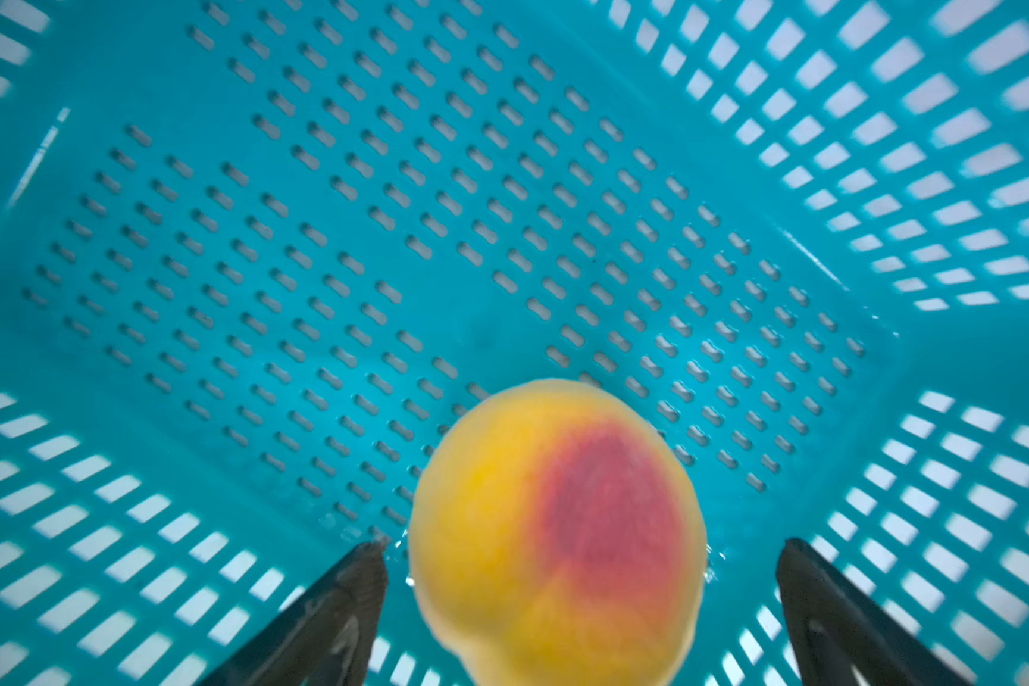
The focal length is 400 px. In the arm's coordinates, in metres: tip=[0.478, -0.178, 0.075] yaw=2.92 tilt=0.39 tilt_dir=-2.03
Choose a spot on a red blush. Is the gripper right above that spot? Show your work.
Red blush: at (556, 529)
Where the gripper would land: (572, 557)
Error right in the picture ≈ -0.004 m
Error up in the picture ≈ 0.013 m
Picture right, in the arm's axes = (cos(yaw), sin(yaw)) = (cos(2.92), sin(2.92)) = (-0.976, 0.220)
Picture up, in the arm's axes = (-sin(yaw), cos(yaw)) = (-0.220, -0.976)
Move = error right × picture right + error up × picture up = -0.004 × (-0.976, 0.220) + 0.013 × (-0.220, -0.976) = (0.001, -0.014) m
Goal = tip + move = (0.478, -0.178) + (0.001, -0.014) = (0.479, -0.192) m
Length of the move = √(0.001² + (-0.014)²) = 0.014 m
Lined up (within 0.02 m)? 0.014 < 0.02, so yes
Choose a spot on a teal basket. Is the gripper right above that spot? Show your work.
Teal basket: at (413, 220)
Where the gripper would land: (572, 557)
Error right in the picture ≈ -0.049 m
Error up in the picture ≈ 0.083 m
Picture right, in the arm's axes = (cos(yaw), sin(yaw)) = (cos(2.92), sin(2.92)) = (-0.976, 0.220)
Picture up, in the arm's axes = (-sin(yaw), cos(yaw)) = (-0.220, -0.976)
Move = error right × picture right + error up × picture up = -0.049 × (-0.976, 0.220) + 0.083 × (-0.220, -0.976) = (0.030, -0.092) m
Goal = tip + move = (0.478, -0.178) + (0.030, -0.092) = (0.508, -0.270) m
Length of the move = √(0.030² + (-0.092)²) = 0.097 m
Lined up (within 0.02 m)? 0.097 ≥ 0.02, so no
